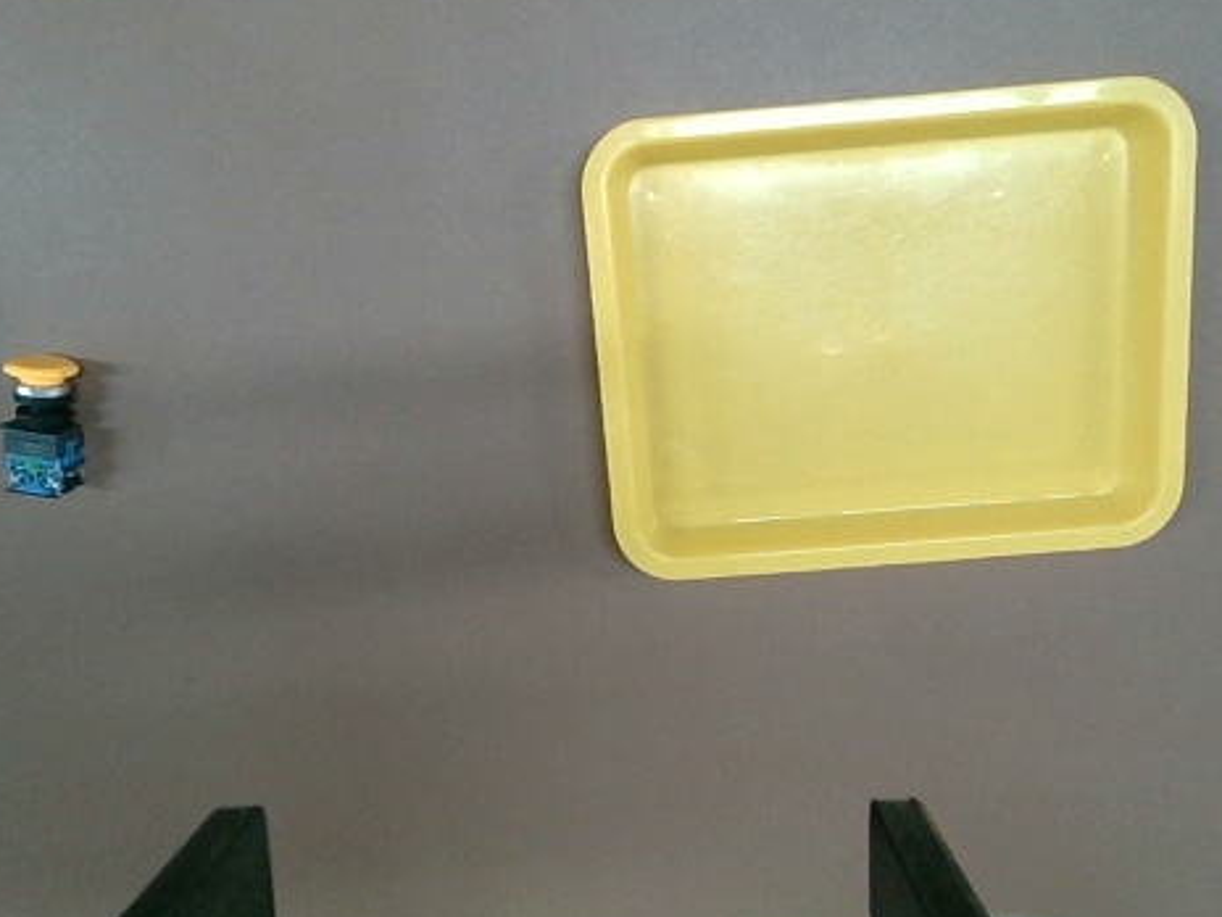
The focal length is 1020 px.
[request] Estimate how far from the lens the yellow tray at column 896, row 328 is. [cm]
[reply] approx. 59 cm
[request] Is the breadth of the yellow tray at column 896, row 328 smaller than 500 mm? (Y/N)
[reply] Y
